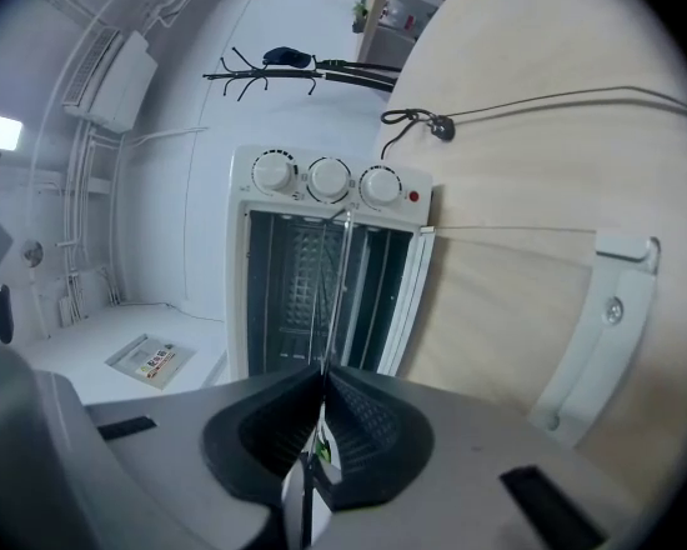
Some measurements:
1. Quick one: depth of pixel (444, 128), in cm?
21.0
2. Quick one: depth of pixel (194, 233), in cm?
139.2
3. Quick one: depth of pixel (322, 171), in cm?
18.7
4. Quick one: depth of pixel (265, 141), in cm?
132.7
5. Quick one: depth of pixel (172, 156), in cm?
117.6
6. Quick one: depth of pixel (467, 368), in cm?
15.9
